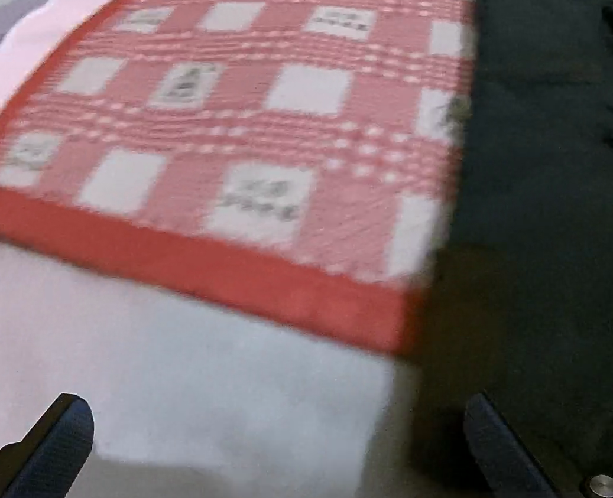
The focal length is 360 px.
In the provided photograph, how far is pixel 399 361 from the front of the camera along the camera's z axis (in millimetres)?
134

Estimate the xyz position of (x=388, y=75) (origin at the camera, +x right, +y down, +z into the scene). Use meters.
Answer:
(0.047, -0.096, 0.191)

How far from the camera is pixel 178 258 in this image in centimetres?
15.2

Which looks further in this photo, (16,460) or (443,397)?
(443,397)

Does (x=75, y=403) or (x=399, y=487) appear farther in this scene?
(x=399, y=487)

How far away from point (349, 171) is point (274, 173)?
0.110 feet

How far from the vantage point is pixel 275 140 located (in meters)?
0.17

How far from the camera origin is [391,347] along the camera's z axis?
13.6cm

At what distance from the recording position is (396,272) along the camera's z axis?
0.479 ft

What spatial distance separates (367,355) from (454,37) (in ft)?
0.67

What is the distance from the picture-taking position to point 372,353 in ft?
0.45

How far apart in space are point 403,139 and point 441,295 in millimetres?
79

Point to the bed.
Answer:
(162, 396)

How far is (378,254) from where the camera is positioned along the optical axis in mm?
149

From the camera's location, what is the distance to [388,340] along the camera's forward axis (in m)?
0.14

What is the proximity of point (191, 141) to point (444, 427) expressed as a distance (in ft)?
0.55

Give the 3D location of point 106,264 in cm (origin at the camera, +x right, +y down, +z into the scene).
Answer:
(-8.9, 0.7, 15.2)

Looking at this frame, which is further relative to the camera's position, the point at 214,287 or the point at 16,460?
the point at 214,287
